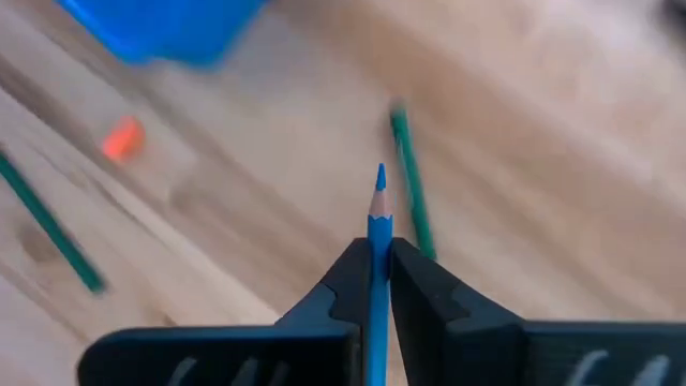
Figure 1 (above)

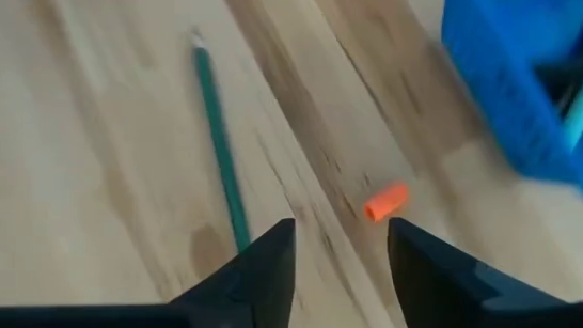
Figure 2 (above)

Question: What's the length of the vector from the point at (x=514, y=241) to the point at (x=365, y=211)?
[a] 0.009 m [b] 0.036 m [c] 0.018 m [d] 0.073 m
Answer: [d]

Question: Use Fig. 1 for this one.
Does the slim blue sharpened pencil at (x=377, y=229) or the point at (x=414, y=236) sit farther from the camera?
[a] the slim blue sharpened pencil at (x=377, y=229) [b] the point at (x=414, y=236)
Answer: [b]

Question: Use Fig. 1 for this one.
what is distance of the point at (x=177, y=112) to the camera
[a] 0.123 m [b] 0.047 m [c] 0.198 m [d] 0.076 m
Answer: [c]

